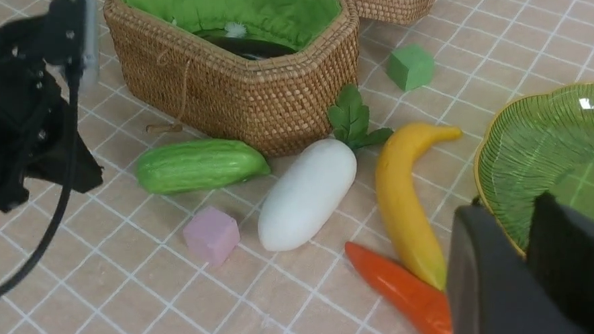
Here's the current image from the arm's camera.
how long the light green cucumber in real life 5 inches
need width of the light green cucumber 2 inches
